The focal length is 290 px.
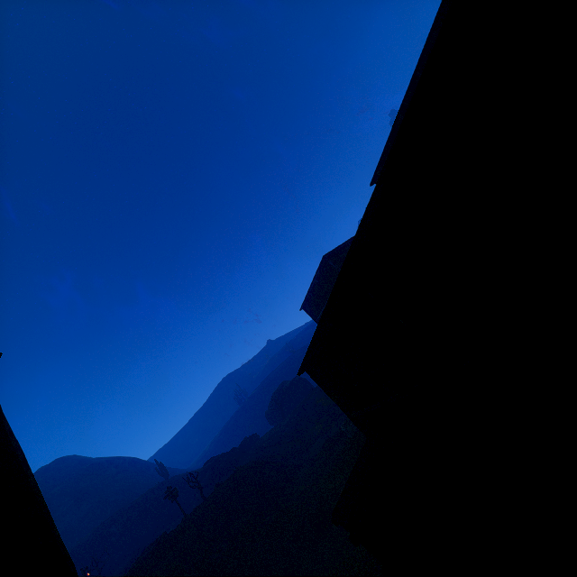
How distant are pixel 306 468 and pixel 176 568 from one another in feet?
43.6

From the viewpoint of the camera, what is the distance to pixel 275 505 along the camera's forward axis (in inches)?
933

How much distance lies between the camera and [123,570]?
108 ft

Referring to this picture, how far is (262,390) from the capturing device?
78688 mm

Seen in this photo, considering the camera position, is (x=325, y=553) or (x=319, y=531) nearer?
(x=325, y=553)

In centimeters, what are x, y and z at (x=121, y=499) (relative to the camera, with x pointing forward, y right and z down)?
(5097, -2955, 3719)

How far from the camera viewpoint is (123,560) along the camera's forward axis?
37.6 metres

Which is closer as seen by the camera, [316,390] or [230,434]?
[316,390]

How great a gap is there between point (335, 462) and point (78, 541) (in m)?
45.4

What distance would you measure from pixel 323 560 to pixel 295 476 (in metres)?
12.5

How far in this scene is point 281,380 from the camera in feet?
252

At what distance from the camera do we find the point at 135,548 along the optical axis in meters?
38.5

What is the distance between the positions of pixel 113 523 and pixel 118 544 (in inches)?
137

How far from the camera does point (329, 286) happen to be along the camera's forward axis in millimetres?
25312

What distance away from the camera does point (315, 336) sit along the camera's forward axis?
22.1 feet

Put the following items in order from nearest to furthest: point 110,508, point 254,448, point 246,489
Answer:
point 246,489 < point 254,448 < point 110,508

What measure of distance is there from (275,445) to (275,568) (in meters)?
22.8

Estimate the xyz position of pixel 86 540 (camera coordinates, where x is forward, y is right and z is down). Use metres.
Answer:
(40.59, -28.48, 35.46)

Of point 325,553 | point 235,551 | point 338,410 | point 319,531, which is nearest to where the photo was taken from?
point 325,553

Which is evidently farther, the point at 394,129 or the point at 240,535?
the point at 240,535

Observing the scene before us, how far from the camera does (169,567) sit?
18.7 meters

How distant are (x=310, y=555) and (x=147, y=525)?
35.7 metres

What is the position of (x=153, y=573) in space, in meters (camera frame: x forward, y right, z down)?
(19.25, -8.99, 19.04)
